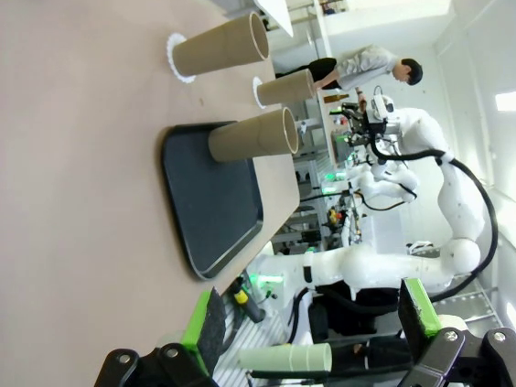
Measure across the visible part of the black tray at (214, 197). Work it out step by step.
Physical size: about 26.1 cm
Opposite edges: (199, 125), (228, 262)
Size in pixels = sqrt((228 - 199)^2 + (262 - 125)^2) = 140 px
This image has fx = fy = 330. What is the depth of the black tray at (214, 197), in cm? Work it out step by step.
Distance = focal length * physical size / size in pixels = 330 * 26.1 / 140 = 61.5 cm
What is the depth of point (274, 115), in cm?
58.5
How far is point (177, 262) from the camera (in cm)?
47.4
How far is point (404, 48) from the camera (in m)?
4.64
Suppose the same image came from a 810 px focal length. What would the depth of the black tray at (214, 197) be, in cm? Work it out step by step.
Distance = focal length * physical size / size in pixels = 810 * 26.1 / 140 = 151.0 cm
